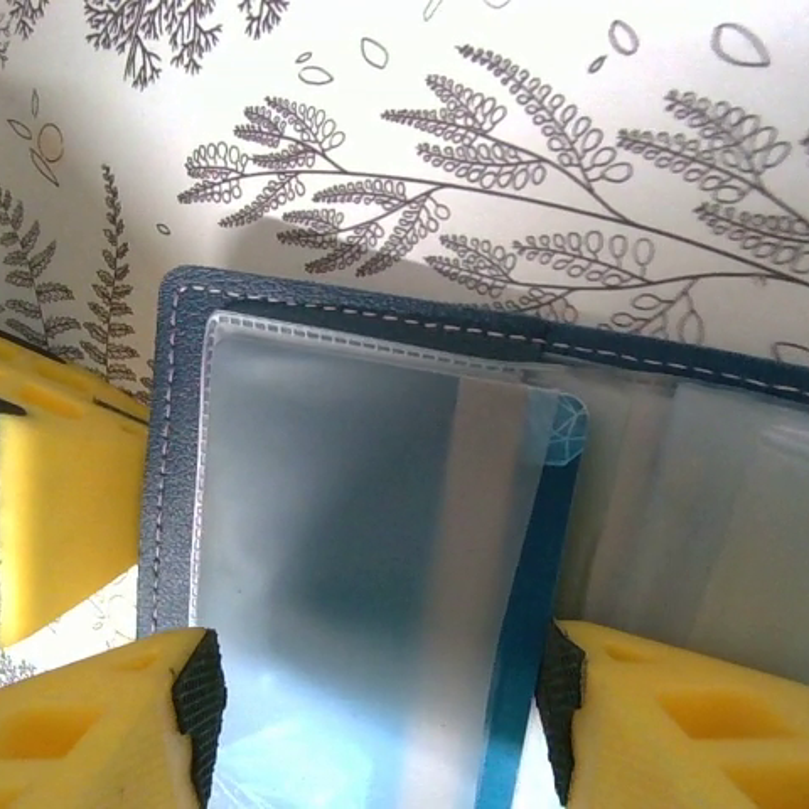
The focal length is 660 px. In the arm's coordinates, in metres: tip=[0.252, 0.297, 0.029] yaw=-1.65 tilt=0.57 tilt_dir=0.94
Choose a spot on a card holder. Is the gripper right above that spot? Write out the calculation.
Card holder: pixel (172, 422)
Where the gripper would land: (381, 652)
Offset right in the image ~ -0.034 m
Offset up in the image ~ 0.032 m
Image right, in the arm's axes = (cos(yaw), sin(yaw)) = (cos(-1.65), sin(-1.65)) = (-0.079, -0.997)
Image up, in the arm's axes = (-sin(yaw), cos(yaw)) = (0.997, -0.079)
Move = offset right * image right + offset up * image up = -0.034 * (-0.079, -0.997) + 0.032 * (0.997, -0.079) = (0.035, 0.031) m
New position = tip + move = (0.252, 0.297) + (0.035, 0.031) = (0.287, 0.328) m
Distance to move = sqrt(0.035**2 + 0.031**2) = 0.047 m
Lined up (within 0.02 m)? 0.047 >= 0.02, so no
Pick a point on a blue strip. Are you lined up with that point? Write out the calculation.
Blue strip: pixel (523, 658)
Where the gripper would land: (381, 652)
Offset right in the image ~ 0.020 m
Offset up in the image ~ 0.002 m
Image right, in the arm's axes = (cos(yaw), sin(yaw)) = (cos(-1.65), sin(-1.65)) = (-0.079, -0.997)
Image up, in the arm's axes = (-sin(yaw), cos(yaw)) = (0.997, -0.079)
Move = offset right * image right + offset up * image up = 0.020 * (-0.079, -0.997) + 0.002 * (0.997, -0.079) = (0.000, -0.020) m
New position = tip + move = (0.252, 0.297) + (0.000, -0.020) = (0.252, 0.277) m
Distance to move = sqrt(0.000**2 + (-0.020)**2) = 0.02000 m
Lined up (within 0.02 m)? 0.02000 >= 0.02, so no
